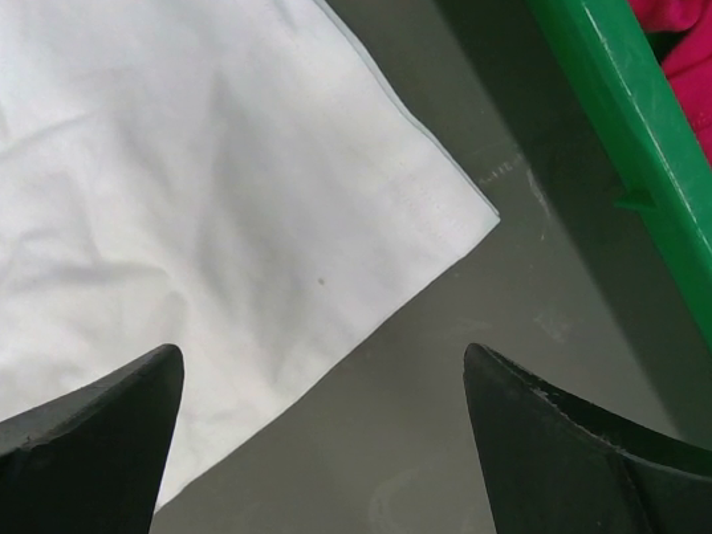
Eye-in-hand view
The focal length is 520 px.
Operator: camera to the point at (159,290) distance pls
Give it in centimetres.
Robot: Roughly 20.4 centimetres from the viewpoint.
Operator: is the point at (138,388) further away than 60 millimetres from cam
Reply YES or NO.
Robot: YES
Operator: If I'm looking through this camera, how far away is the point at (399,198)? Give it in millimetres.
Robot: I'd say 195 millimetres.
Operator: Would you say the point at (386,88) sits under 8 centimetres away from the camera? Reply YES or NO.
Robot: NO
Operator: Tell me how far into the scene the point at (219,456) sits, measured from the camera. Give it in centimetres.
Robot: Close to 22.1 centimetres.
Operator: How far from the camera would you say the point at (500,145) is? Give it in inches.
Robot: Maybe 7.6 inches.
